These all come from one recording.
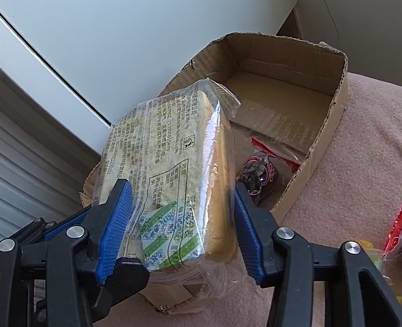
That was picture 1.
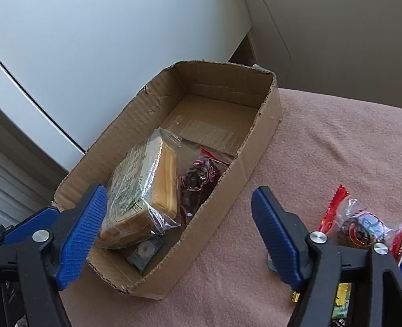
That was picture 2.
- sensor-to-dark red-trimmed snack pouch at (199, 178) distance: 234 millimeters
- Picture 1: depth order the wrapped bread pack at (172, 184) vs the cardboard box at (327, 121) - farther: the cardboard box
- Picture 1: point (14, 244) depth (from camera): 62 millimeters
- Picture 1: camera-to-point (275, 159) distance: 220 millimeters
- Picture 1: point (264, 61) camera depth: 264 millimeters
